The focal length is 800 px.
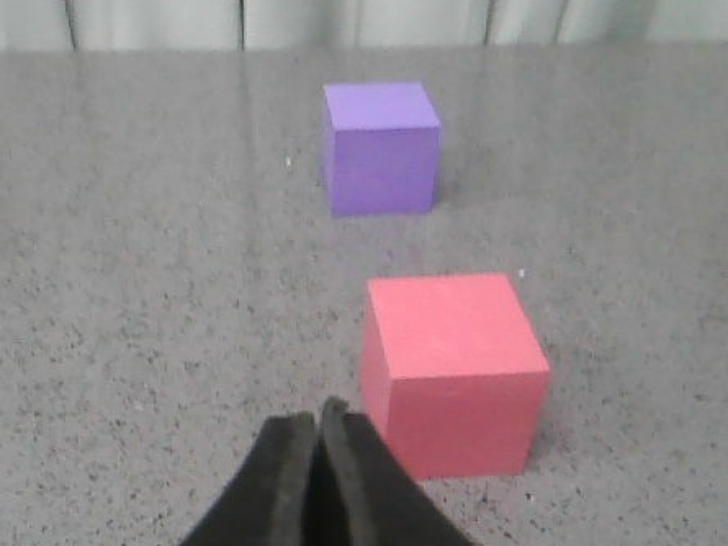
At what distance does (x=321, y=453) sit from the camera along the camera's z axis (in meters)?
0.11

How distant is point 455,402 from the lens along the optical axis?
11.90 inches

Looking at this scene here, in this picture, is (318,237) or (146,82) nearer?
(318,237)

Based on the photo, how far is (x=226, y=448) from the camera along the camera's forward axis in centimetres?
33.6

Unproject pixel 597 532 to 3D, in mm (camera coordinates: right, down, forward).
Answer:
(90, 100, 315)

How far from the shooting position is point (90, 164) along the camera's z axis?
51.9 centimetres

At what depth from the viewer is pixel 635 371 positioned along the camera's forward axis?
0.39 metres

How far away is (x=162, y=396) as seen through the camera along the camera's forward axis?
358 millimetres

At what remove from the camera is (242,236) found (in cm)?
46.2

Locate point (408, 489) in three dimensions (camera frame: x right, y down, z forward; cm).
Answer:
(0.5, 2.6, 9.5)

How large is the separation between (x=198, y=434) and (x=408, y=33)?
1.526 feet

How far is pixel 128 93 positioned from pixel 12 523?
1.271 feet

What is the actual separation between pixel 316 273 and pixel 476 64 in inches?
12.73

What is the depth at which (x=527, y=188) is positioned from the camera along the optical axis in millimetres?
518

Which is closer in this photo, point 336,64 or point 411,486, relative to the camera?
point 411,486

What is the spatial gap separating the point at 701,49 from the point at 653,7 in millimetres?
55

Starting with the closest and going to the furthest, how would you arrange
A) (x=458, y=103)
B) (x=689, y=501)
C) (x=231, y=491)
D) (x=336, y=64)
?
1. (x=231, y=491)
2. (x=689, y=501)
3. (x=458, y=103)
4. (x=336, y=64)

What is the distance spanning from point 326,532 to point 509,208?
0.41 m

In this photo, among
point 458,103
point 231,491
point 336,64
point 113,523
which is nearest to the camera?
point 231,491

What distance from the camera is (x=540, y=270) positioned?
0.45 meters

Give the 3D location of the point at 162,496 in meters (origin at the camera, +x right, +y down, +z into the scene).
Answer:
(-0.080, 0.089, 0.316)

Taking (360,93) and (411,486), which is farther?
(360,93)

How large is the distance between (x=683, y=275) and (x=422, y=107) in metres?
0.17
